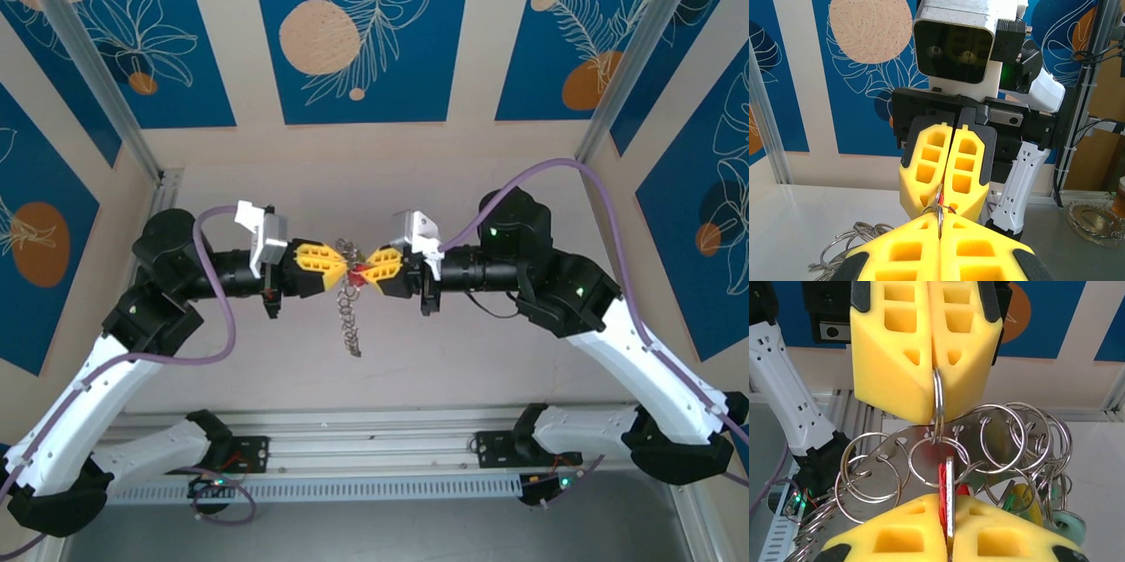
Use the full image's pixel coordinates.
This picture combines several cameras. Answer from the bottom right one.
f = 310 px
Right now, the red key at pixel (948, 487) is 2 cm from the gripper tips.
